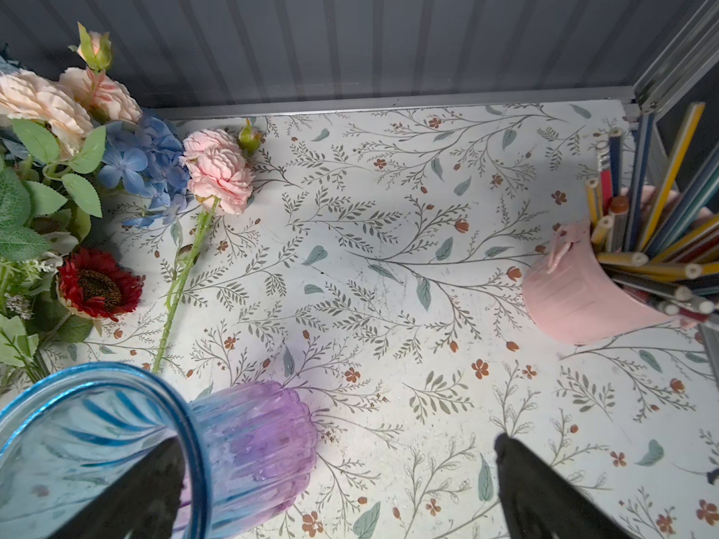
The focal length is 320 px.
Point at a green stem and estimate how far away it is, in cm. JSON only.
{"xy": [206, 215], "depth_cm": 37.4}
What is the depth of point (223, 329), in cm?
35.6
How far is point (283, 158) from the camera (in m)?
0.427
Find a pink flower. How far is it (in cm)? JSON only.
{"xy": [105, 97], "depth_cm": 30.6}
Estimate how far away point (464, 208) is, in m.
0.377
